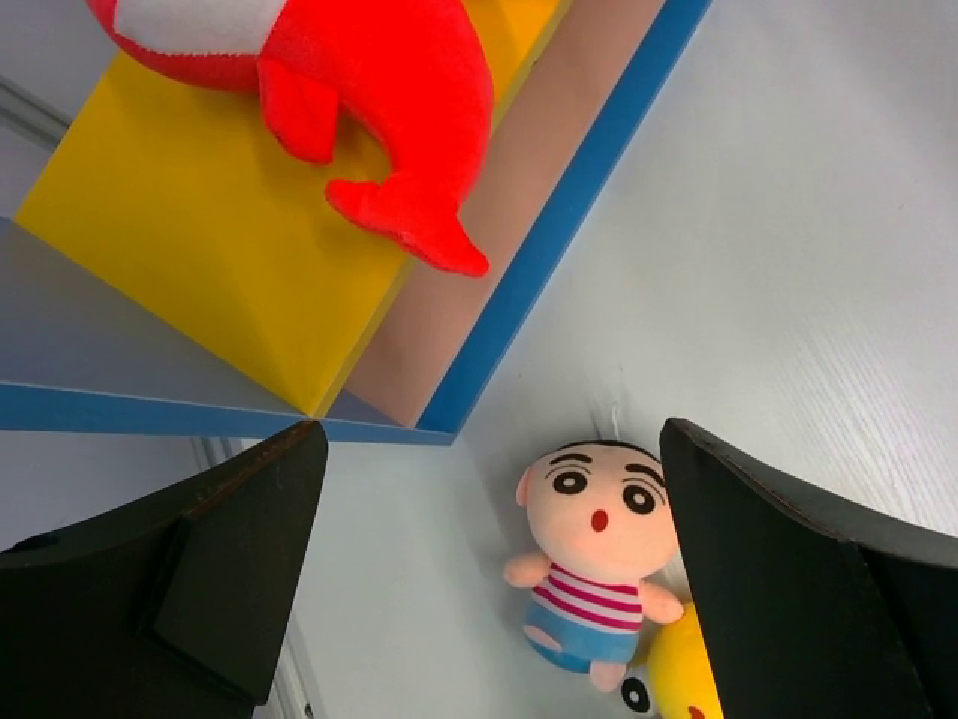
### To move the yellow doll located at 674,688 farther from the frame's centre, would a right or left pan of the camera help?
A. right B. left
B. left

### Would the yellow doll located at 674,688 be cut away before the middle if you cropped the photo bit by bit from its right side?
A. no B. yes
B. yes

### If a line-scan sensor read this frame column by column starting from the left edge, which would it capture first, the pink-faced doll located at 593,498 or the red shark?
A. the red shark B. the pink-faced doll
A. the red shark

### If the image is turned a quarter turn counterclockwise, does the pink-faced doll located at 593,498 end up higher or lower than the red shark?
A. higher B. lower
A. higher

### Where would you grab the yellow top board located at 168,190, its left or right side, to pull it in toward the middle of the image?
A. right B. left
A. right

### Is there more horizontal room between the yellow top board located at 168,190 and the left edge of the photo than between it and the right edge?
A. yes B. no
B. no

